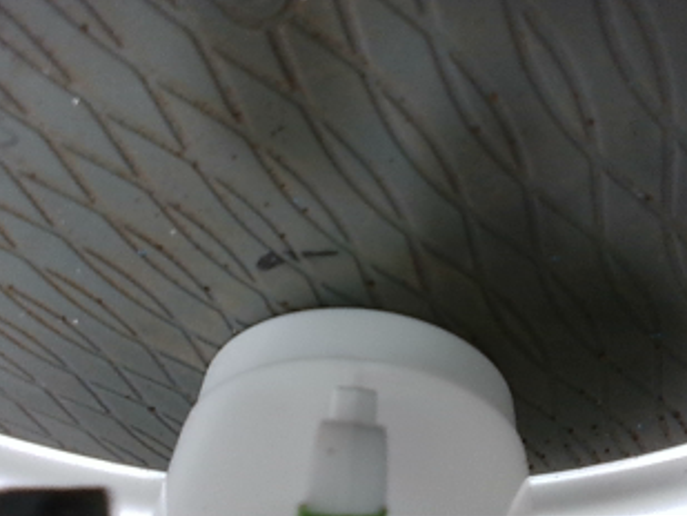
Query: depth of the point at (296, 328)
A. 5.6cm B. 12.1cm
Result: B
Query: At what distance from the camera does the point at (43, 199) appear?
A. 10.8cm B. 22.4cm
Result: A
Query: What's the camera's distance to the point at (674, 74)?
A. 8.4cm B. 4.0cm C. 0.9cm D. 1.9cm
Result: A
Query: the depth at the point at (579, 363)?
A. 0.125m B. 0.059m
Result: A
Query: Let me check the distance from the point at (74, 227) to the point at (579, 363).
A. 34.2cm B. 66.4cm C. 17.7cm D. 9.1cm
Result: D
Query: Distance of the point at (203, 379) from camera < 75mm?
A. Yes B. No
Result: B
